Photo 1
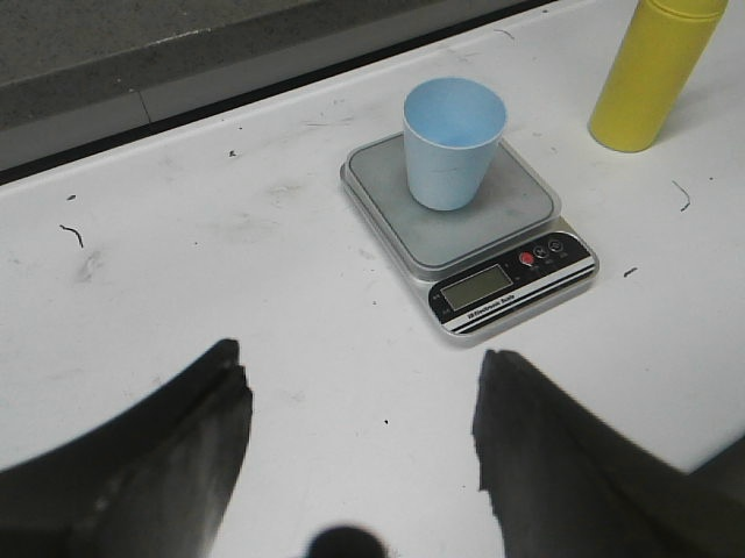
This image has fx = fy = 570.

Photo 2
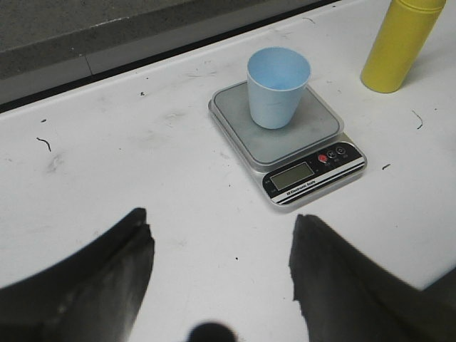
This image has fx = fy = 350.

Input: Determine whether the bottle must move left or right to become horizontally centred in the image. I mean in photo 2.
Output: left
